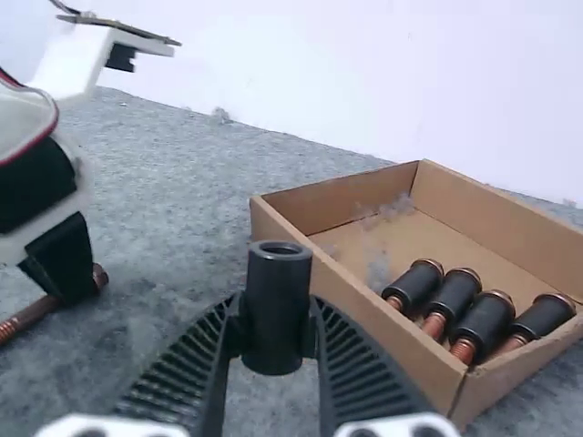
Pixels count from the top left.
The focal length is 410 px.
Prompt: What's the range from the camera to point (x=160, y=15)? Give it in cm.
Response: roughly 52cm

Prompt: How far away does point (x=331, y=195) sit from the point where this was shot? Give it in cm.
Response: roughly 30cm

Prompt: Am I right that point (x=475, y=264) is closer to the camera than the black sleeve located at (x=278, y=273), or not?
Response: no

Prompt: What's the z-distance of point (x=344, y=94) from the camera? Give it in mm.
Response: roughly 446mm

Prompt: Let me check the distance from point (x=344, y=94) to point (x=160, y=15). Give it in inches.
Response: roughly 10in

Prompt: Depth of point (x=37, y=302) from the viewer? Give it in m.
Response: roughly 0.21m

